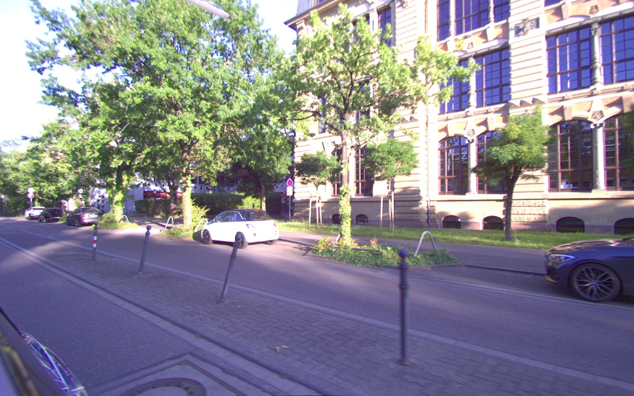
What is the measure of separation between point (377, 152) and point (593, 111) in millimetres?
10387

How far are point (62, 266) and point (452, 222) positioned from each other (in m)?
18.8

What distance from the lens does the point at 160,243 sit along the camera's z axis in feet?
48.1

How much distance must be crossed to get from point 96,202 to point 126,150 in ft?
139

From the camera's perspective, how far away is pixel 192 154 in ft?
71.3

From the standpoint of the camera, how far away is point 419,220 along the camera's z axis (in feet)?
65.4

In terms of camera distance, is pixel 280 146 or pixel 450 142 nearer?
pixel 280 146

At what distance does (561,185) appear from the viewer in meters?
16.7

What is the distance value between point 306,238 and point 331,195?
9.78 m

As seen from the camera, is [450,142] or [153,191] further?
[153,191]

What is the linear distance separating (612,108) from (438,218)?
9497 mm

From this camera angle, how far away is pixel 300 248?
1237cm

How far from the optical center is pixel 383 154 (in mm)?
15457

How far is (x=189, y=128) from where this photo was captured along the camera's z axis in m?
12.4

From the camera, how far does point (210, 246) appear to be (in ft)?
43.9

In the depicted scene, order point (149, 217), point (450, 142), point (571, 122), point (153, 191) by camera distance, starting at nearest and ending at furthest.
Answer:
point (571, 122) < point (450, 142) < point (149, 217) < point (153, 191)

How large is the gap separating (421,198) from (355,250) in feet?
38.0

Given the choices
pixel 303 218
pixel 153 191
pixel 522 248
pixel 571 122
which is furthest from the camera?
pixel 153 191

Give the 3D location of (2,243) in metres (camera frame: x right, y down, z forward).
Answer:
(-13.15, 1.91, 14.00)

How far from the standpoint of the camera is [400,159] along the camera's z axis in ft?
51.0

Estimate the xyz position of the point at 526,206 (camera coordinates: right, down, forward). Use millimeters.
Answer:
(11189, 481, 17153)

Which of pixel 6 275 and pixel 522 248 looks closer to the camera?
pixel 6 275

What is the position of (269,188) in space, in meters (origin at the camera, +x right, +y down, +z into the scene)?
(-3.02, -0.57, 23.39)
